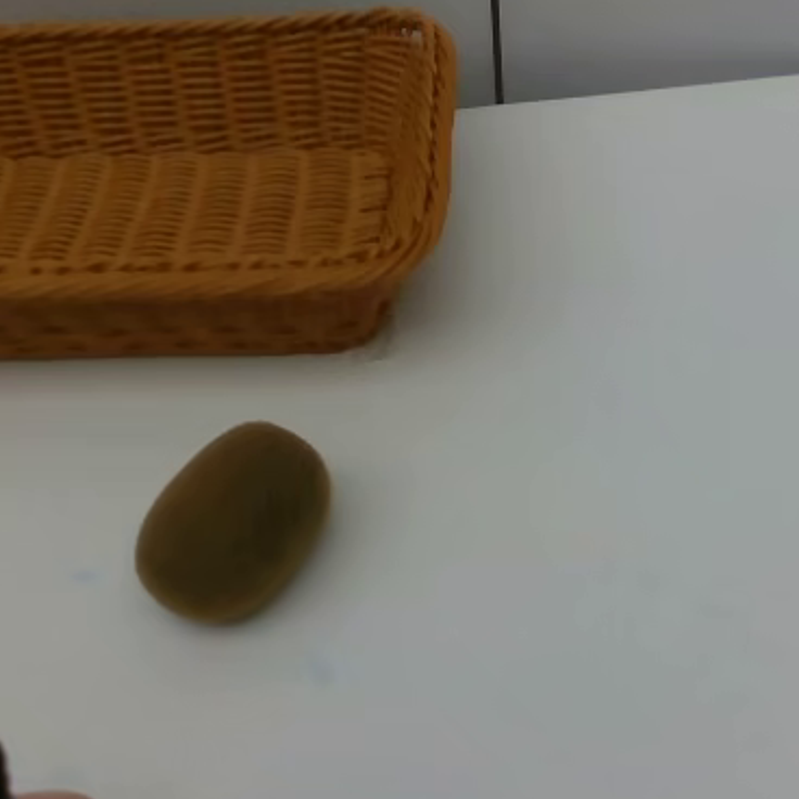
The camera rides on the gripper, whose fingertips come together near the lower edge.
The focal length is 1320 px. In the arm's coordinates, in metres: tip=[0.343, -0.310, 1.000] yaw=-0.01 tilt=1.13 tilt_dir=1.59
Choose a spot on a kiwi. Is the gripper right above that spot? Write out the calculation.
Kiwi: pixel (233, 522)
Going straight down, the gripper lands: below the image
Gap right in the image ≈ -0.075 m
Gap up in the image ≈ 0.230 m
Image right, in the arm's axes = (cos(yaw), sin(yaw)) = (cos(-0.01), sin(-0.01)) = (1.000, -0.010)
Image up, in the arm's axes = (-sin(yaw), cos(yaw)) = (0.010, 1.000)
Move = gap right × image right + gap up × image up = -0.075 × (1.000, -0.010) + 0.230 × (0.010, 1.000) = (-0.073, 0.231) m
Target = tip + move = (0.343, -0.310) + (-0.073, 0.231) = (0.270, -0.079) m
Length of the move = √((-0.073)² + 0.231²) = 0.242 m
Lined up (within 0.02 m)? 0.242 ≥ 0.02, so no
